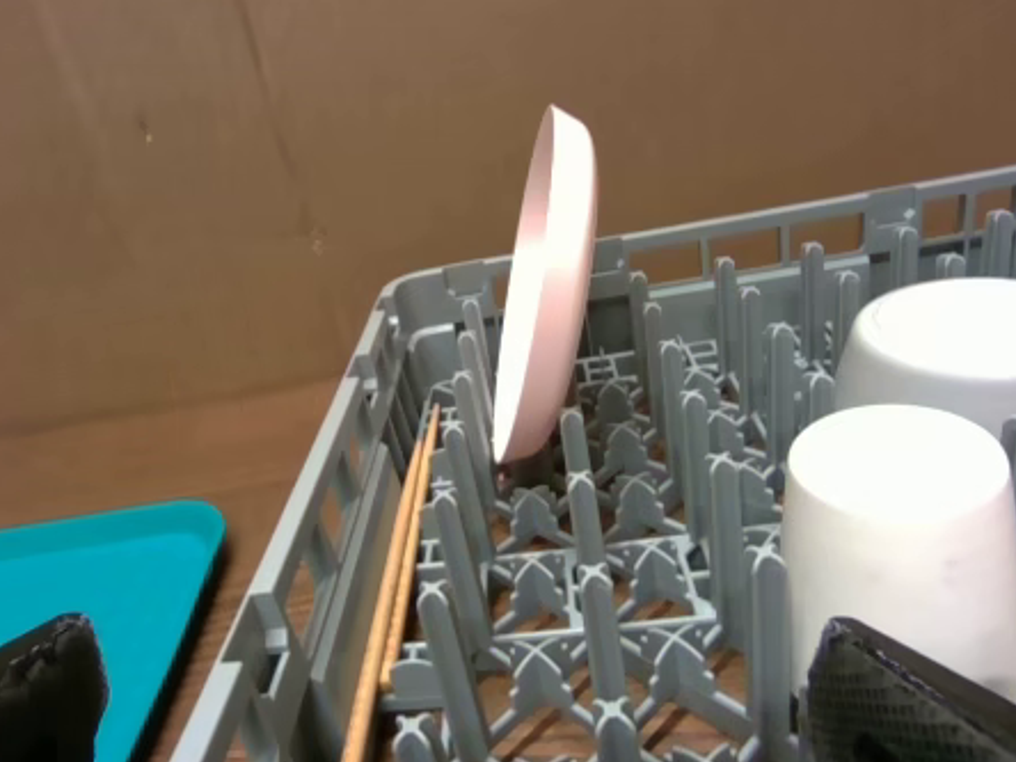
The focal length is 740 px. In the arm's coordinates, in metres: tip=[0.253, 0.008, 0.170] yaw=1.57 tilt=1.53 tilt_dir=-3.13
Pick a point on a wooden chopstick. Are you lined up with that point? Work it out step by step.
Wooden chopstick: pixel (364, 696)
Going straight down, the gripper lands: below the image
Offset right in the image ≈ -0.067 m
Offset up in the image ≈ 0.132 m
Image right, in the arm's axes = (cos(yaw), sin(yaw)) = (cos(1.57), sin(1.57)) = (0.001, 1.000)
Image up, in the arm's axes = (-sin(yaw), cos(yaw)) = (-1.000, 0.001)
Move = offset right · image right + offset up · image up = -0.067 · (0.001, 1.000) + 0.132 · (-1.000, 0.001) = (-0.132, -0.067) m
Target = tip + move = (0.253, 0.008) + (-0.132, -0.067) = (0.121, -0.059) m
Length of the move = √((-0.132)² + (-0.067)²) = 0.148 m
Lined up (within 0.02 m)? 0.148 ≥ 0.02, so no
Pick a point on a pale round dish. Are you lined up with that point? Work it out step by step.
Pale round dish: pixel (987, 348)
Going straight down, the gripper lands: below the image
Offset right in the image ≈ 0.200 m
Offset up in the image ≈ 0.203 m
Image right, in the arm's axes = (cos(yaw), sin(yaw)) = (cos(1.57), sin(1.57)) = (0.001, 1.000)
Image up, in the arm's axes = (-sin(yaw), cos(yaw)) = (-1.000, 0.001)
Move = offset right · image right + offset up · image up = 0.200 · (0.001, 1.000) + 0.203 · (-1.000, 0.001) = (-0.203, 0.200) m
Target = tip + move = (0.253, 0.008) + (-0.203, 0.200) = (0.050, 0.208) m
Length of the move = √((-0.203)² + 0.200²) = 0.285 m
Lined up (within 0.02 m)? 0.285 ≥ 0.02, so no
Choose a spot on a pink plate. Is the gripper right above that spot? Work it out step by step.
Pink plate: pixel (548, 259)
Going straight down, the gripper lands: below the image
Offset right in the image ≈ 0.033 m
Offset up in the image ≈ 0.221 m
Image right, in the arm's axes = (cos(yaw), sin(yaw)) = (cos(1.57), sin(1.57)) = (0.001, 1.000)
Image up, in the arm's axes = (-sin(yaw), cos(yaw)) = (-1.000, 0.001)
Move = offset right · image right + offset up · image up = 0.033 · (0.001, 1.000) + 0.221 · (-1.000, 0.001) = (-0.221, 0.033) m
Target = tip + move = (0.253, 0.008) + (-0.221, 0.033) = (0.032, 0.041) m
Length of the move = √((-0.221)² + 0.033²) = 0.223 m
Lined up (within 0.02 m)? 0.223 ≥ 0.02, so no
